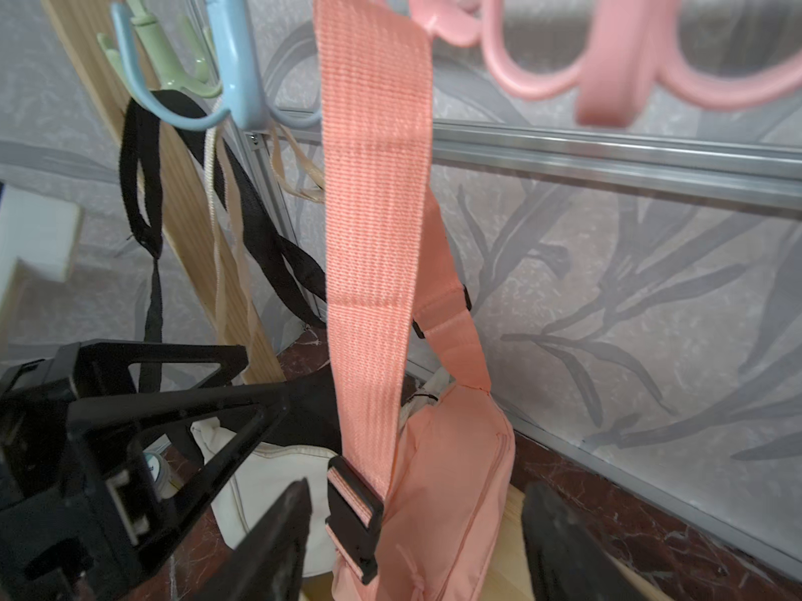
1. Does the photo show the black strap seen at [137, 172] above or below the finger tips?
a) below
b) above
b
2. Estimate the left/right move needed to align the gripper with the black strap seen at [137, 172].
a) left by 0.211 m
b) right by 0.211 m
a
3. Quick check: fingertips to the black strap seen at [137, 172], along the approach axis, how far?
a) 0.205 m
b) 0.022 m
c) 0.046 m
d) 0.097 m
a
